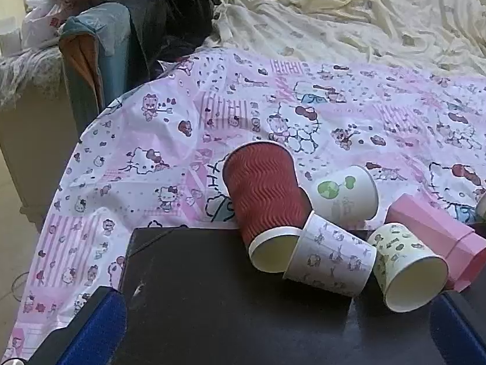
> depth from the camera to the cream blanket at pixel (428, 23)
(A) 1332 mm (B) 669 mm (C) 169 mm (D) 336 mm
(A) 1332 mm
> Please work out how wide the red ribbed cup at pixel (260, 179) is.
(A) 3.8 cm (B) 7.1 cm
(B) 7.1 cm
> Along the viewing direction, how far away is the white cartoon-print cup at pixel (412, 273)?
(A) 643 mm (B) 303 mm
(B) 303 mm
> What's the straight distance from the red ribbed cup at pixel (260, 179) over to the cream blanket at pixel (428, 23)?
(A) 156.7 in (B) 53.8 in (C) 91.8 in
(B) 53.8 in
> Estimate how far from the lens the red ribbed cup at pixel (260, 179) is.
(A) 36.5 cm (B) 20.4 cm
(A) 36.5 cm
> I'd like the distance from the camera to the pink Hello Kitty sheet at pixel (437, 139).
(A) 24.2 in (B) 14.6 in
(A) 24.2 in
